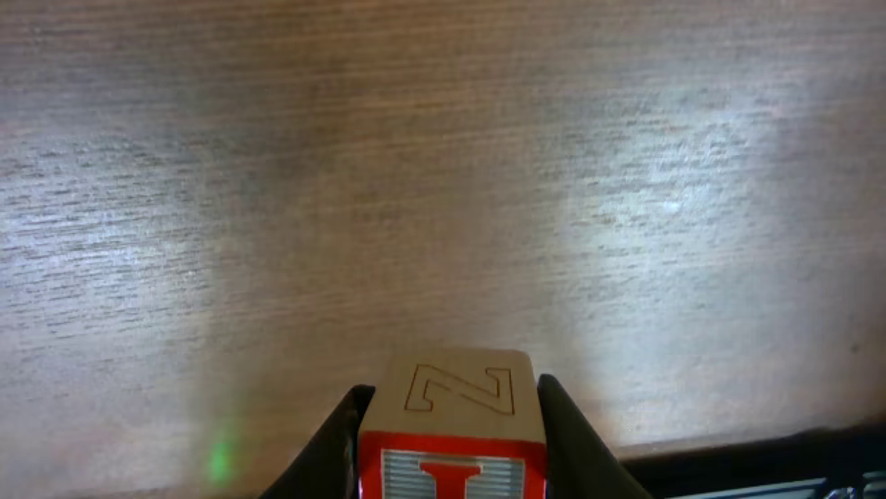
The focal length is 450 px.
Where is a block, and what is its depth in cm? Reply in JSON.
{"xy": [450, 444], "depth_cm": 7.3}
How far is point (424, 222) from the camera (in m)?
0.139
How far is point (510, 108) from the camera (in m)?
0.119
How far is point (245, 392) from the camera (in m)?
0.179
